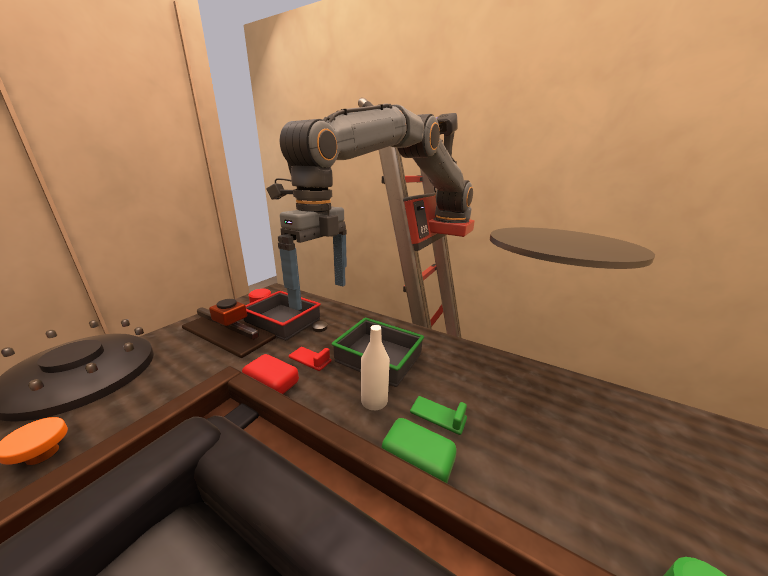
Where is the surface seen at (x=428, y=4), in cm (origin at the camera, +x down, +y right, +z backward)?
(-163.6, 25.7, -159.2)

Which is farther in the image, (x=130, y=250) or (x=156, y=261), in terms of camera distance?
(x=156, y=261)

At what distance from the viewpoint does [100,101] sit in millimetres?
1495

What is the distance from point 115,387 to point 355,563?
883mm

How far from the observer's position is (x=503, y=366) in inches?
34.11

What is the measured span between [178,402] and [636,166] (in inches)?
81.84

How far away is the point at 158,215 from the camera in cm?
183.2

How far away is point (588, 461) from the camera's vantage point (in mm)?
586

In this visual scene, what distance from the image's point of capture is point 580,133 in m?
1.46

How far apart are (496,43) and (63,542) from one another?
2.16 m

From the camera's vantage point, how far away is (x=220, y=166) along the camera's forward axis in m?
2.11

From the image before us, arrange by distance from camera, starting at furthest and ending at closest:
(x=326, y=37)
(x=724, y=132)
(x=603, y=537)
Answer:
(x=326, y=37)
(x=724, y=132)
(x=603, y=537)

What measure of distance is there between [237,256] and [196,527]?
2489 millimetres

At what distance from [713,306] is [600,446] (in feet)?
4.87

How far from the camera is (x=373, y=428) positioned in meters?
0.65

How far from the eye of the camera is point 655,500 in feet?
1.70

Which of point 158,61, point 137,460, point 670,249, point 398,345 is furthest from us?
point 158,61

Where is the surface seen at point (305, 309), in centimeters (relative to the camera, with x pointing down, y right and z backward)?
(8.6, -31.5, -110.8)

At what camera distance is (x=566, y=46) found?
1375mm

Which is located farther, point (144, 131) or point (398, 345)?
point (144, 131)

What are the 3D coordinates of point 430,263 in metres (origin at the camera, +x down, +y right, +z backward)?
(-0.189, 0.358, -2.124)

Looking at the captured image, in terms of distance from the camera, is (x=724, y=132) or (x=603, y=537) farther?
(x=724, y=132)

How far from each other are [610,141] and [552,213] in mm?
413
